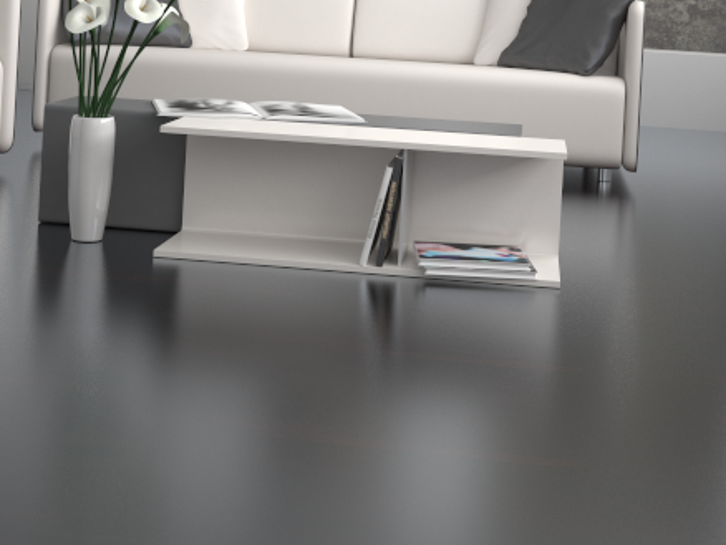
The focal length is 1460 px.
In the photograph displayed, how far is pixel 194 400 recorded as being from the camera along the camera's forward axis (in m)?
2.46

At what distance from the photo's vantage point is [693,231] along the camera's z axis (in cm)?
437

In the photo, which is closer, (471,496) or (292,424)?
(471,496)

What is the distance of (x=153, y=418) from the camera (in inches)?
92.8

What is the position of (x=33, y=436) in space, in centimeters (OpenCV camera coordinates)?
(-48, 23, 224)

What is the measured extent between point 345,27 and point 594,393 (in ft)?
11.2

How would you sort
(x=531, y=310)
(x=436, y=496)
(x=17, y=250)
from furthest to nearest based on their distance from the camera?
(x=17, y=250) > (x=531, y=310) > (x=436, y=496)

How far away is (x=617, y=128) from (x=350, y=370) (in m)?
2.75

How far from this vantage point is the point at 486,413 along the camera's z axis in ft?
8.14

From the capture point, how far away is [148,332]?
2869 mm

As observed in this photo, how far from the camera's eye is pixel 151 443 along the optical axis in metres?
2.24

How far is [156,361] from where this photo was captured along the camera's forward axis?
8.76 feet

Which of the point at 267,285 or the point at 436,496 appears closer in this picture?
the point at 436,496

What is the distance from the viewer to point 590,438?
2.38 m

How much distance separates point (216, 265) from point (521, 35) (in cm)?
239

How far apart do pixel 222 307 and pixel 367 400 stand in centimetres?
67

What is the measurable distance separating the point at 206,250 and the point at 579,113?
2036mm

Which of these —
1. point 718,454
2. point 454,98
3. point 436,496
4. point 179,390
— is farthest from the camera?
point 454,98

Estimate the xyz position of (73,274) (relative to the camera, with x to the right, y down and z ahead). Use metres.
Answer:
(-0.65, 0.00, 3.33)

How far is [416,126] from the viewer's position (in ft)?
12.5

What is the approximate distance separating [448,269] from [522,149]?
0.33 m

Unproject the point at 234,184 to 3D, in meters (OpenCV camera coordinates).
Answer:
(-0.33, -0.23, 3.80)
